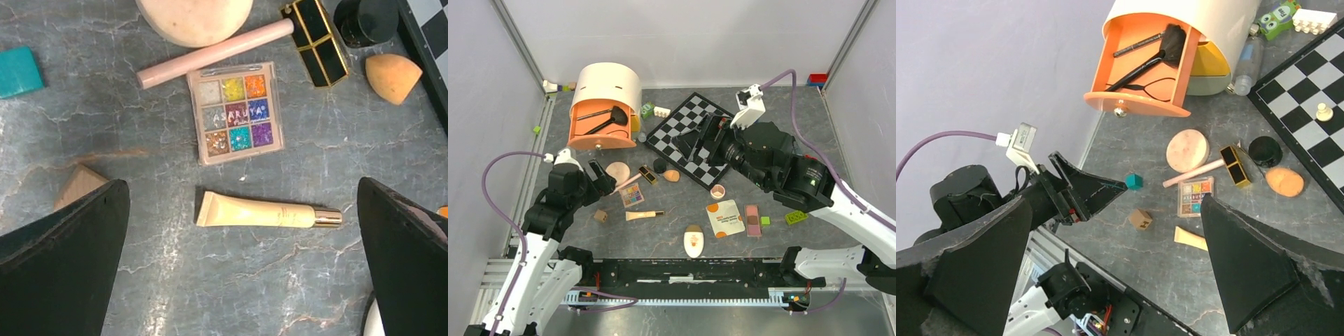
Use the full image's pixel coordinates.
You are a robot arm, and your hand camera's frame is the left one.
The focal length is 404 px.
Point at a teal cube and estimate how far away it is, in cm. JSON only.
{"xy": [14, 71], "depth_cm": 23.1}
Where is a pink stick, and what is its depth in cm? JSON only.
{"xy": [215, 53], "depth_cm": 29.6}
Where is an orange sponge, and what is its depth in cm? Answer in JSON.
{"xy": [393, 78], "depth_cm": 34.2}
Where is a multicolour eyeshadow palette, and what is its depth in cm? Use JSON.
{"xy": [235, 113], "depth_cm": 30.7}
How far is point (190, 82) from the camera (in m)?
0.293
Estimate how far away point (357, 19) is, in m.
0.325
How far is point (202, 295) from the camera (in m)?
0.315
